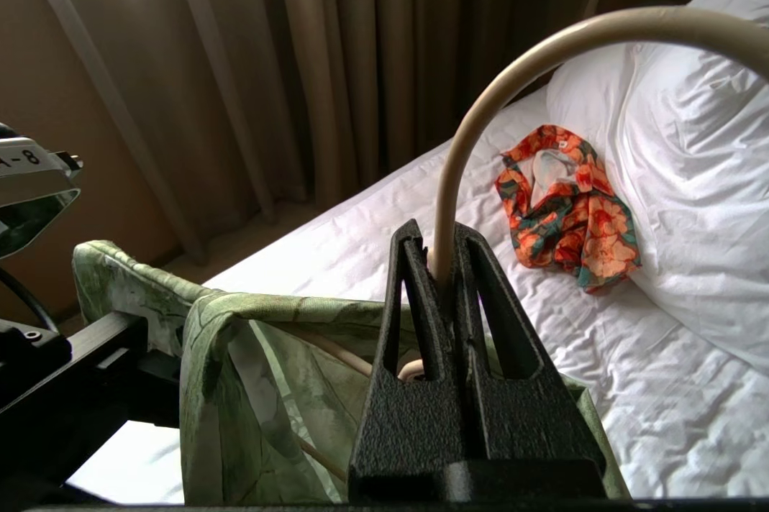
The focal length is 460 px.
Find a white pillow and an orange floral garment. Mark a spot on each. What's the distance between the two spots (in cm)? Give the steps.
White pillow: pixel (734, 209), depth ~ 77.8 cm
Orange floral garment: pixel (568, 202), depth ~ 93.4 cm
Difference in the image plane ~ 23.3 cm
Depth difference = 93.4 - 77.8 = 15.6 cm
Straight-line distance = sqrt(difference in the image plane**2 + depth difference**2) = sqrt(23.3**2 + 15.6**2) = 28.0 cm
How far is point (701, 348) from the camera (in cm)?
85.8
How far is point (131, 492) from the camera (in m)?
0.70
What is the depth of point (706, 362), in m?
0.84
